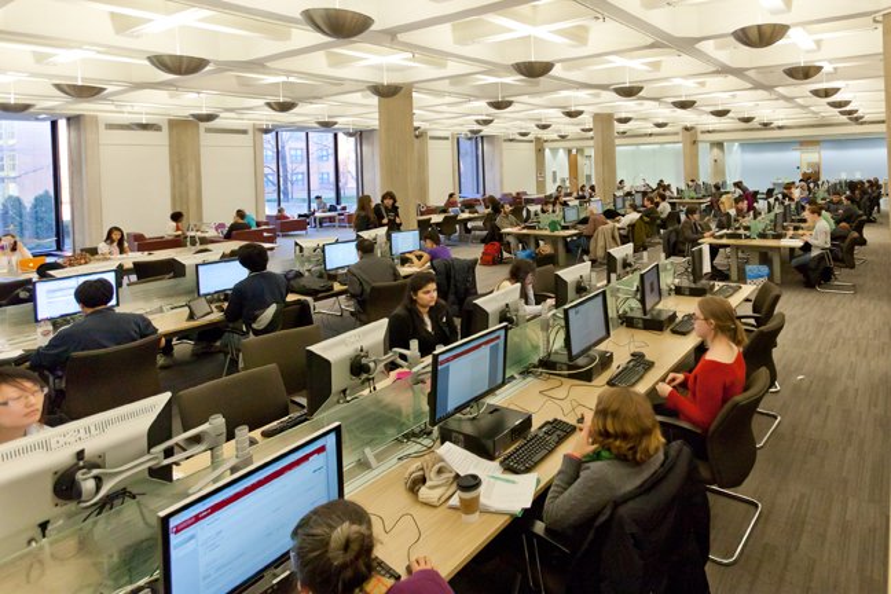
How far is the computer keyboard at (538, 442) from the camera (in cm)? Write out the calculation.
Edge pixels: (508, 471), (567, 421)
Physical span ≈ 33.3 cm
Apparent span = sqrt((567 - 508)^2 + (471 - 421)^2) = 77 px
Focal length ≈ 670 px
Distance from the camera = focal length * physical span / apparent span = 670 * 33.3 / 77 = 289.8 cm
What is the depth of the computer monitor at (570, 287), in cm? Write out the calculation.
Edge pixels: (590, 261), (558, 307)
Physical span ≈ 40.8 cm
Apparent span = sqrt((590 - 558)^2 + (307 - 261)^2) = 56 px
Distance from the camera = focal length * physical span / apparent span = 670 * 40.8 / 56 = 488.1 cm
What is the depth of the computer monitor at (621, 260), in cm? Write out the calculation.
Edge pixels: (631, 243), (608, 282)
Physical span ≈ 40.1 cm
Apparent span = sqrt((631 - 608)^2 + (282 - 243)^2) = 45 px
Distance from the camera = focal length * physical span / apparent span = 670 * 40.1 / 45 = 597.0 cm
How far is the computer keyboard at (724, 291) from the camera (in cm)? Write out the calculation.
Edge pixels: (714, 289), (740, 289)
Physical span ≈ 24.6 cm
Apparent span = 740 - 714 = 26 px
Distance from the camera = focal length * physical span / apparent span = 670 * 24.6 / 26 = 633.9 cm
